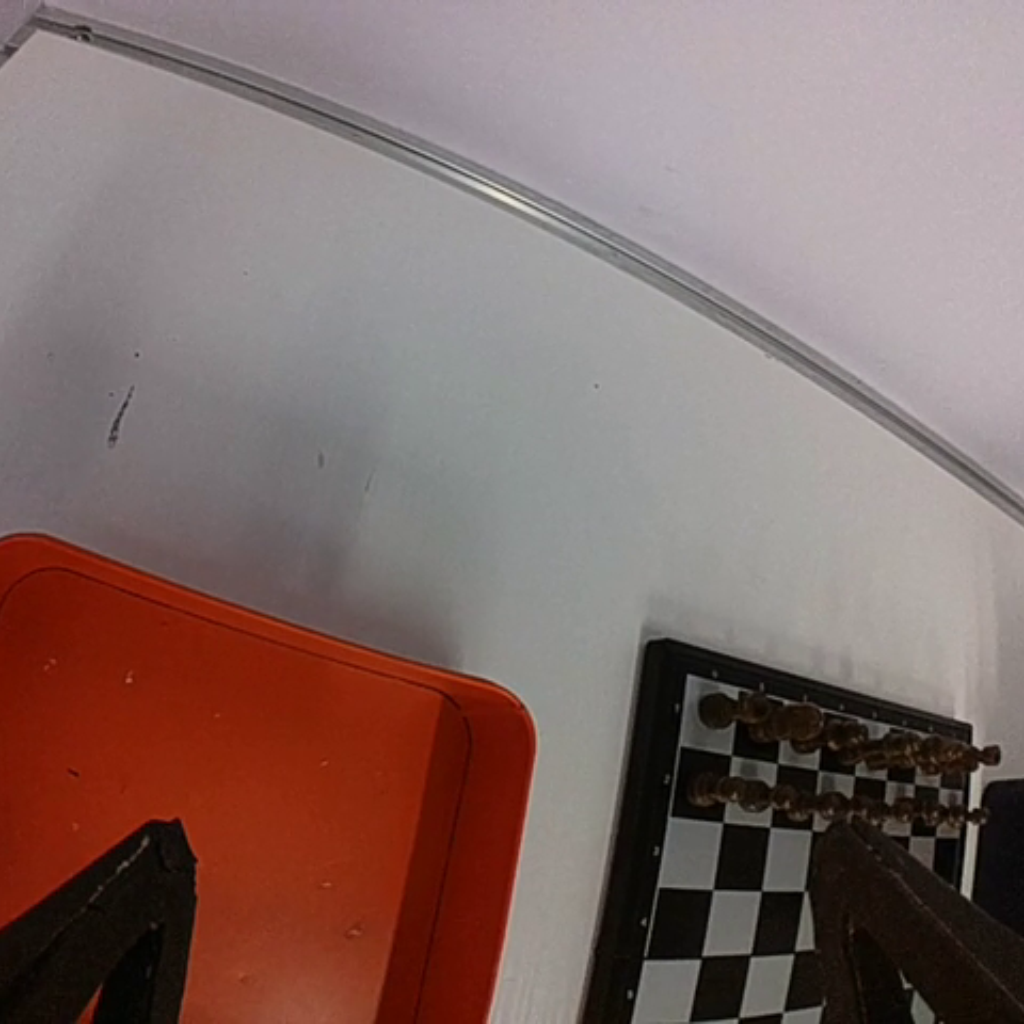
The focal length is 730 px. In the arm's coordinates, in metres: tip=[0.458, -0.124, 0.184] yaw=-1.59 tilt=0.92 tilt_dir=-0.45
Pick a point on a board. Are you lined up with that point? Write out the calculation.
Board: at (707, 929)
Going straight down, the gripper lands at: (273, 802)
Error right in the picture ≈ 0.184 m
Error up in the picture ≈ -0.062 m
Picture right, in the arm's axes = (cos(yaw), sin(yaw)) = (cos(-1.59), sin(-1.59)) = (-0.019, -1.000)
Picture up, in the arm's axes = (-sin(yaw), cos(yaw)) = (1.000, -0.019)
Move = error right × picture right + error up × picture up = 0.184 × (-0.019, -1.000) + (-0.062) × (1.000, -0.019) = (-0.065, -0.183) m
Target = tip + move = (0.458, -0.124) + (-0.065, -0.183) = (0.393, -0.307) m
Length of the move = √((-0.065)² + (-0.183)²) = 0.194 m
Lined up (within 0.02 m)? 0.194 ≥ 0.02, so no
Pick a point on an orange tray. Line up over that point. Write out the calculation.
Orange tray: at (346, 784)
Going straight down, the gripper lands at: (273, 802)
Error right in the picture ≈ 0.027 m
Error up in the picture ≈ 0.009 m
Picture right, in the arm's axes = (cos(yaw), sin(yaw)) = (cos(-1.59), sin(-1.59)) = (-0.019, -1.000)
Picture up, in the arm's axes = (-sin(yaw), cos(yaw)) = (1.000, -0.019)
Move = error right × picture right + error up × picture up = 0.027 × (-0.019, -1.000) + 0.009 × (1.000, -0.019) = (0.008, -0.027) m
Target = tip + move = (0.458, -0.124) + (0.008, -0.027) = (0.466, -0.151) m
Length of the move = √(0.008² + (-0.027)²) = 0.028 m
Lined up before moving (within 0.02 m)? 0.028 ≥ 0.02, so no
